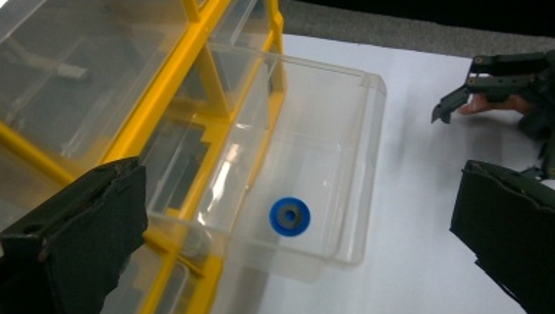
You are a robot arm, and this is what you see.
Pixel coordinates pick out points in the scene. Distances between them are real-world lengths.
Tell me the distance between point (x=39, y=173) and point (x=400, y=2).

about 1.496 meters

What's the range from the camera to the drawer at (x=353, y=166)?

about 0.164 meters

